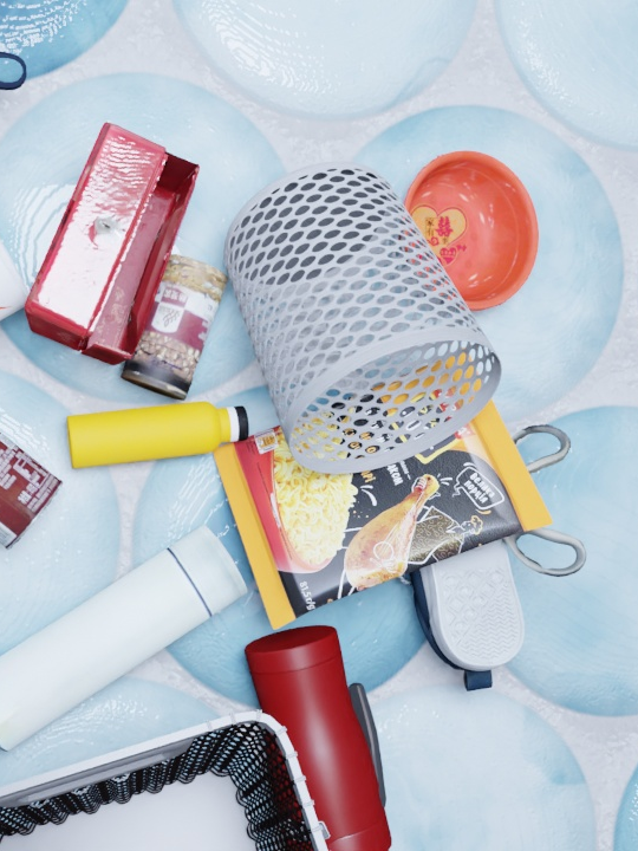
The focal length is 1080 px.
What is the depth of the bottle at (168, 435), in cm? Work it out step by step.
Endpoints: (68, 443), (249, 422)
Actual size ≈ 14.6 cm
Apparent size = √((249 − 68)² + (443 − 422)²) = 182 px
Depth = focal length × actual size / apparent size = 1080 × 14.6 / 182 = 86.6 cm
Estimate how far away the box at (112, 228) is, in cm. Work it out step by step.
Endpoints: (161, 145), (72, 349)
Actual size ≈ 16.9 cm
Apparent size = √((161 − 72)² + (349 − 145)²) = 223 px
Depth = focal length × actual size / apparent size = 1080 × 16.9 / 223 = 81.8 cm
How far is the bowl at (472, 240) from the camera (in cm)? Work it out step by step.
Endpoints: (432, 160), (517, 292)
Actual size ≈ 13.0 cm
Apparent size = √((517 − 432)² + (292 − 160)²) = 157 px
Depth = focal length × actual size / apparent size = 1080 × 13.0 / 157 = 89.4 cm
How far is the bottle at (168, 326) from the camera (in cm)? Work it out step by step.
Endpoints: (200, 261), (152, 390)
Actual size ≈ 11.0 cm
Apparent size = √((200 − 152)² + (390 − 261)²) = 138 px
Depth = focal length × actual size / apparent size = 1080 × 11.0 / 138 = 86.1 cm
